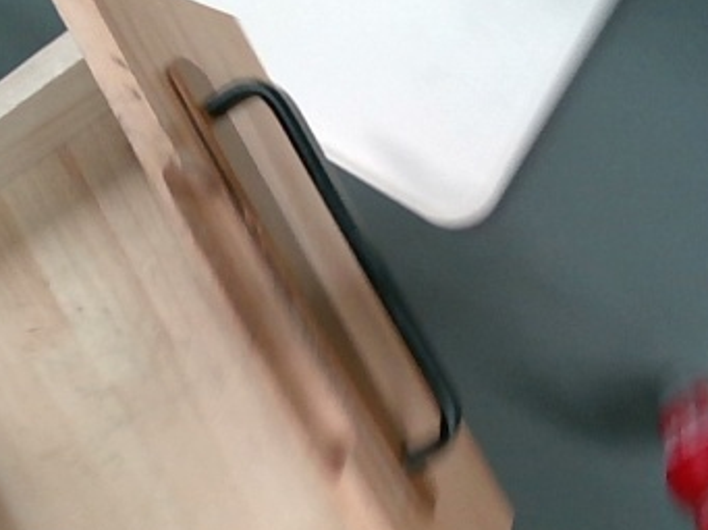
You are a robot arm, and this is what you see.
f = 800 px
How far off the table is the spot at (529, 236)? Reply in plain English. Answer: It's 0mm up.
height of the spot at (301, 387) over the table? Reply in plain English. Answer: It's 348mm up.
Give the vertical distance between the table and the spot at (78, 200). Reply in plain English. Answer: Its height is 253mm.
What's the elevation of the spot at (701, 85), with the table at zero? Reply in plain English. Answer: Its height is 0mm.
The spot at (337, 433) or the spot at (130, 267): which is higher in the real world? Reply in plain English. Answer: The spot at (337, 433) is higher.
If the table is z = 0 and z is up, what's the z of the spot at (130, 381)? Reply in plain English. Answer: Its height is 252mm.
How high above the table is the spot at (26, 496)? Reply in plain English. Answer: Its height is 258mm.
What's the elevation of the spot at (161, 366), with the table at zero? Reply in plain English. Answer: It's 251mm up.
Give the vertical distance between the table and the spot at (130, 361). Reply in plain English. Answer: Its height is 252mm.
